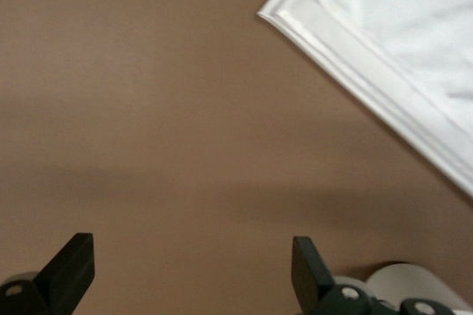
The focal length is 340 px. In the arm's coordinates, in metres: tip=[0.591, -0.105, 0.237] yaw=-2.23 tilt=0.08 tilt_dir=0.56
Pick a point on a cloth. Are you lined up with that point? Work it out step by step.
Cloth: at (385, 3)
Going straight down, the gripper lands at: (217, 176)
Offset right in the picture ≈ 0.162 m
Offset up in the picture ≈ 0.163 m
Picture right, in the arm's axes = (cos(yaw), sin(yaw)) = (cos(-2.23), sin(-2.23)) = (-0.612, -0.790)
Picture up, in the arm's axes = (-sin(yaw), cos(yaw)) = (0.790, -0.612)
Move = offset right × picture right + offset up × picture up = 0.162 × (-0.612, -0.790) + 0.163 × (0.790, -0.612) = (0.030, -0.228) m
New position = tip + move = (0.591, -0.105) + (0.030, -0.228) = (0.621, -0.333) m
Length of the move = √(0.030² + (-0.228)²) = 0.230 m
Lined up (within 0.02 m)? 0.230 ≥ 0.02, so no
